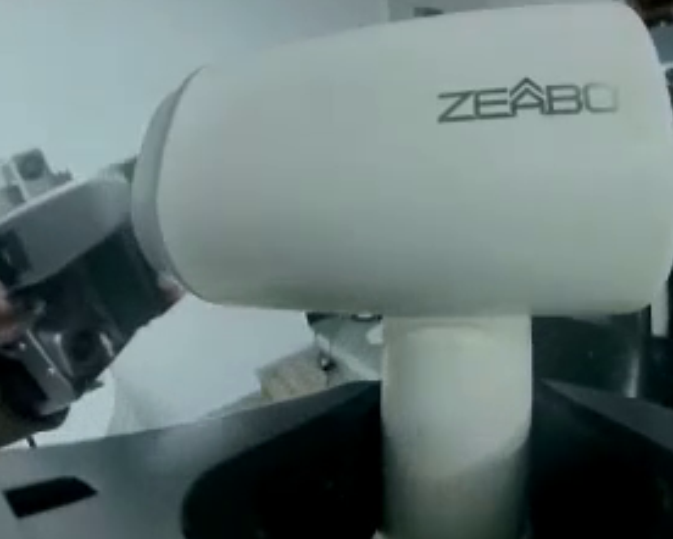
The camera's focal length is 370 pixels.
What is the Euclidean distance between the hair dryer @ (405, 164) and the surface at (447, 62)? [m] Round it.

Around 0.02 m

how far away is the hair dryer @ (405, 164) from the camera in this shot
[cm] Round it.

Around 6 cm

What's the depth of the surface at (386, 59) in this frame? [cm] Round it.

Around 7 cm

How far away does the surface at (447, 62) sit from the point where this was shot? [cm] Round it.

Around 6 cm

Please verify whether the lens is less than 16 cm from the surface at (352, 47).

Yep

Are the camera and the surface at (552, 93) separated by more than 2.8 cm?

Yep

